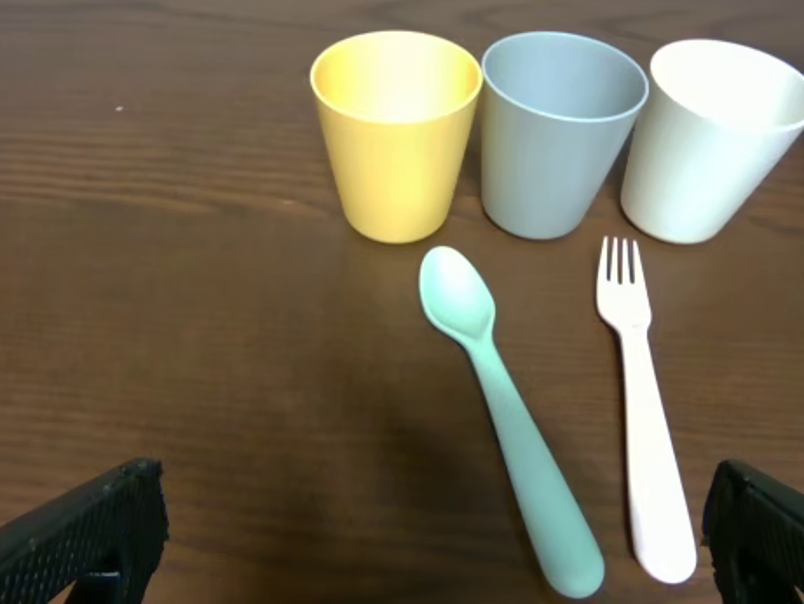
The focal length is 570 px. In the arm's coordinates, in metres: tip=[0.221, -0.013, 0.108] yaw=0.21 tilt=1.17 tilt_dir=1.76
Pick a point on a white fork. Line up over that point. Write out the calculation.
White fork: at (661, 535)
Spot straight below the gripper: below the picture
Offset right in the picture ≈ 0.092 m
Offset up in the picture ≈ 0.029 m
Picture right, in the arm's axes = (cos(yaw), sin(yaw)) = (cos(0.21), sin(0.21)) = (0.978, 0.208)
Picture up, in the arm's axes = (-sin(yaw), cos(yaw)) = (-0.208, 0.978)
Move = offset right * picture right + offset up * picture up = 0.092 * (0.978, 0.208) + 0.029 * (-0.208, 0.978) = (0.084, 0.047) m
New position = tip + move = (0.221, -0.013) + (0.084, 0.047) = (0.305, 0.034) m
Length of the move = sqrt(0.084^2 + 0.047^2) = 0.096 m
Already lined up (within 0.02 m)? 0.096 >= 0.02, so no
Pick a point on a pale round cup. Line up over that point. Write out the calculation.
Pale round cup: at (747, 100)
Spot straight below the gripper: below the picture
Offset right in the picture ≈ 0.168 m
Offset up in the picture ≈ 0.227 m
Picture right, in the arm's axes = (cos(yaw), sin(yaw)) = (cos(0.21), sin(0.21)) = (0.978, 0.208)
Picture up, in the arm's axes = (-sin(yaw), cos(yaw)) = (-0.208, 0.978)
Move = offset right * picture right + offset up * picture up = 0.168 * (0.978, 0.208) + 0.227 * (-0.208, 0.978) = (0.117, 0.257) m
New position = tip + move = (0.221, -0.013) + (0.117, 0.257) = (0.338, 0.244) m
Length of the move = sqrt(0.117^2 + 0.257^2) = 0.282 m
Already lined up (within 0.02 m)? 0.282 >= 0.02, so no
